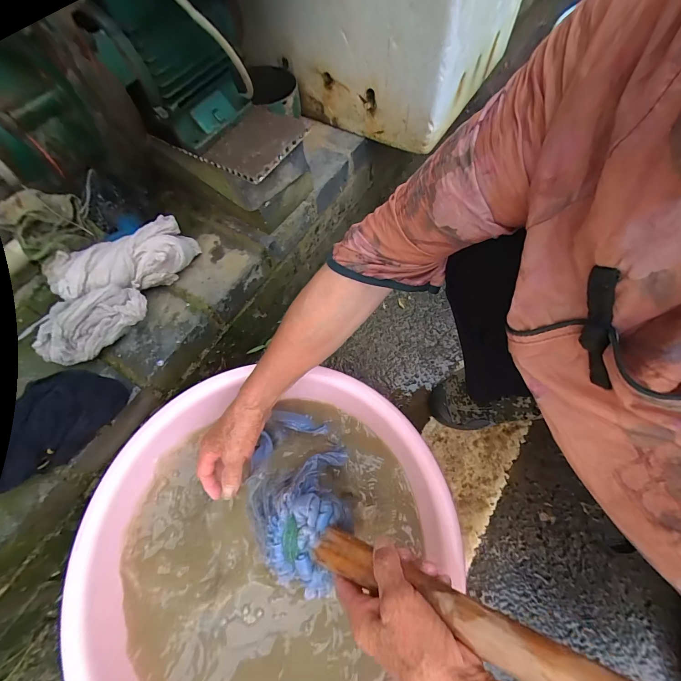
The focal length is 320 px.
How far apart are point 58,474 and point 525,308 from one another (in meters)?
0.50

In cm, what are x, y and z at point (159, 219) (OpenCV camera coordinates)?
(-24.2, -16.2, 43.2)

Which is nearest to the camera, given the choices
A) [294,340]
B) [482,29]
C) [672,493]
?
[672,493]

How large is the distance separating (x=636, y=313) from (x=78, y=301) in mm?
514

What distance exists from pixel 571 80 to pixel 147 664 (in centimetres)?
63.0

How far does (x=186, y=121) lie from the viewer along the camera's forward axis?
1.285 ft

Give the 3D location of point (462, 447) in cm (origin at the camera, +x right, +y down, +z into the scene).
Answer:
(20.9, 18.3, 55.0)

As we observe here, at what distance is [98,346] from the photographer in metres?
0.40

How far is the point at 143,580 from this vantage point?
0.40 meters

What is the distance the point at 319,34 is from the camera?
45.7cm

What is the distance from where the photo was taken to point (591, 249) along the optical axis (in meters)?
0.17

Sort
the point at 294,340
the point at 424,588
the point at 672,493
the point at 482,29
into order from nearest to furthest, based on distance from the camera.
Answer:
the point at 672,493, the point at 424,588, the point at 294,340, the point at 482,29

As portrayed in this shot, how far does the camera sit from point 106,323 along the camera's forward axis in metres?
0.39

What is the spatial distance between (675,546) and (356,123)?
0.64 meters

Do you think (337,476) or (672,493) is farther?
(337,476)

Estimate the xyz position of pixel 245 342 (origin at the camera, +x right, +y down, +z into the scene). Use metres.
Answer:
(-0.167, 0.004, 0.569)

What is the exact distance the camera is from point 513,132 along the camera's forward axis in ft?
0.61

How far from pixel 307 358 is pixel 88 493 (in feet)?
1.13

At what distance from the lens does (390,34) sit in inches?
16.88

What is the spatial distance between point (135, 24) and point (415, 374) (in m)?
0.60

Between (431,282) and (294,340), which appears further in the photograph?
(294,340)

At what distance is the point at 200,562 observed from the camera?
41.6cm

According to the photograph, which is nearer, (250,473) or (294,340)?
(294,340)
